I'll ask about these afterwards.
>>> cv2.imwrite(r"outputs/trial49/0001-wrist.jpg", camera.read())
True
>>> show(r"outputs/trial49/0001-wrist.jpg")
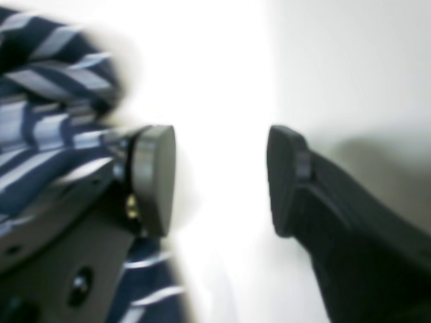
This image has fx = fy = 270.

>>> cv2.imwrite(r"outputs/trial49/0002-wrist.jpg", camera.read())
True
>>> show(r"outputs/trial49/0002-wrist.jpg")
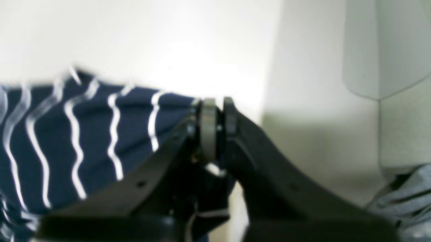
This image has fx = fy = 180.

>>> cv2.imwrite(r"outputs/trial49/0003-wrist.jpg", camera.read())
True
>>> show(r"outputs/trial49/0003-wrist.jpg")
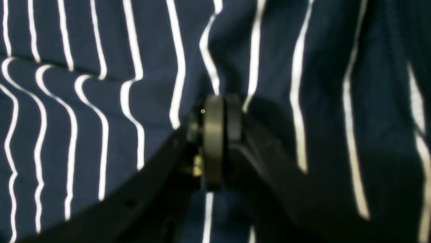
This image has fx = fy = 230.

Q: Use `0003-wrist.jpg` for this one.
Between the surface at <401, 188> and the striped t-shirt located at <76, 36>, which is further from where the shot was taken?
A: the striped t-shirt located at <76, 36>
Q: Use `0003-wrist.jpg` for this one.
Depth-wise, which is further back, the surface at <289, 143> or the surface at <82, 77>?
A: the surface at <82, 77>
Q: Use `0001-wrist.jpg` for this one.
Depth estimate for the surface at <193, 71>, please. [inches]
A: roughly 9.0 in
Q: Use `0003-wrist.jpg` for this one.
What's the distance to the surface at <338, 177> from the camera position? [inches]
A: roughly 4.0 in
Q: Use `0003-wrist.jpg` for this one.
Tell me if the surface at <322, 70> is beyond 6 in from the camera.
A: no
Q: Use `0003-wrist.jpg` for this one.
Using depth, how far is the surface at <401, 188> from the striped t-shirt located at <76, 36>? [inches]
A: roughly 8.1 in
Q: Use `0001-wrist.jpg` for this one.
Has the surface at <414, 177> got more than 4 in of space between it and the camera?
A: yes
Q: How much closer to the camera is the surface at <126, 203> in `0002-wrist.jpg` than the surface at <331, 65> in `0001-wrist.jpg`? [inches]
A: 6.4 in
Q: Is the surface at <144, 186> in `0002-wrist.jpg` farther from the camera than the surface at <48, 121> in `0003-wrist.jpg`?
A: no
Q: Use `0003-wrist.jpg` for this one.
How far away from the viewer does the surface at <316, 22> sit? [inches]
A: roughly 3.8 in
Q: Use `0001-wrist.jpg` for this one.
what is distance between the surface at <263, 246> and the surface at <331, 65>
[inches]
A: roughly 6.1 in
